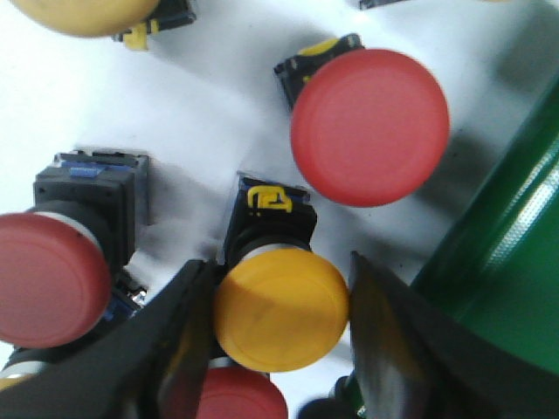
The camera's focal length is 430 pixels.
**Question:** how wide the yellow cap located at (282,305) is in centimeters? Tell me briefly.
**Answer:** About 3.7cm.

**Question:** how wide the red button located at (371,126) is in centimeters? Tell me briefly.
**Answer:** About 3.8cm.

